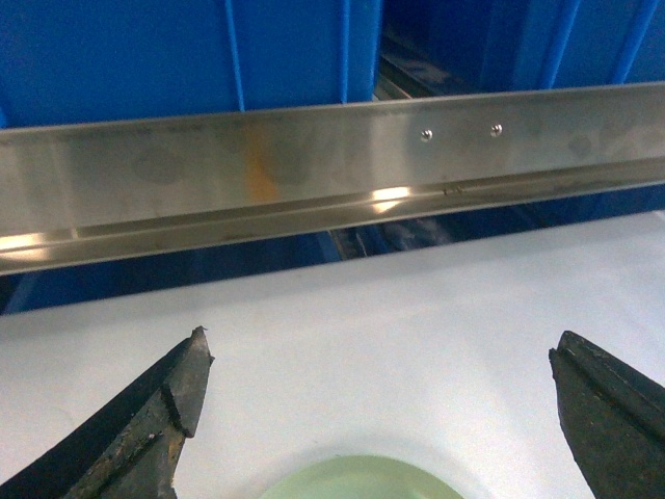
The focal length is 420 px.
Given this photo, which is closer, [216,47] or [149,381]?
[149,381]

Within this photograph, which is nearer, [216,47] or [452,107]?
[216,47]

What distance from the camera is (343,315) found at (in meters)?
0.382

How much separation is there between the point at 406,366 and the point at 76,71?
0.304m

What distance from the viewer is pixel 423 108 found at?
0.294m

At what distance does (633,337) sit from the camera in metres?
0.379

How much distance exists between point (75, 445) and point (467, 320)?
356 millimetres

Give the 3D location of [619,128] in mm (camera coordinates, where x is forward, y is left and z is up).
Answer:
(351, -234, 109)

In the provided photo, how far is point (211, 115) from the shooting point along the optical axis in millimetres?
260

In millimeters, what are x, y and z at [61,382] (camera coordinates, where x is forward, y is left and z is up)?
(324, 217, -97)

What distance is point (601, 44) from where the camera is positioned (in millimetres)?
305

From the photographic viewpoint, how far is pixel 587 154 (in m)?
0.362

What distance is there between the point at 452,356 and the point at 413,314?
0.052 m

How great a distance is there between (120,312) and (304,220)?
0.190 metres

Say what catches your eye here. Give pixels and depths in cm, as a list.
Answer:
- green plate (349, 481): 27.4 cm

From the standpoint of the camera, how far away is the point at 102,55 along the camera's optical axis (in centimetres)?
23.2

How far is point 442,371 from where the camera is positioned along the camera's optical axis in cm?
34.7

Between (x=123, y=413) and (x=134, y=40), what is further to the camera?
(x=134, y=40)
